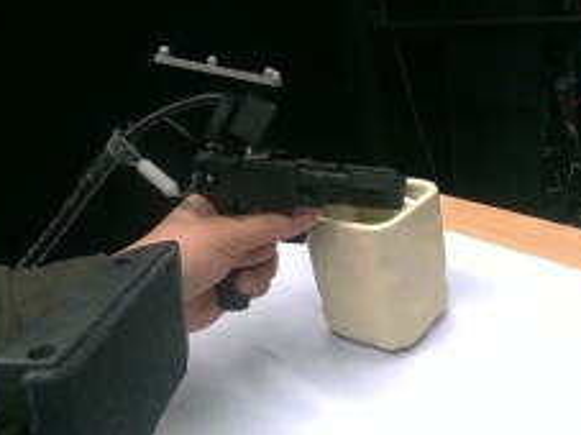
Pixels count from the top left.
What is the true 3D distance from the cup at (382,272) to the spot at (357,364)? [inches] No need to be exact. Return JSON.
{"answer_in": 3}
What is the true 3D distance from the spot at (502,308) to the spot at (267,249)? [inches] No need to be exact. Return JSON.
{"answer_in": 8}
What is the true 3D distance from the spot at (357,303) to the spot at (254,124)? [inches] No need to be exact. Return JSON.
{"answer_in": 6}
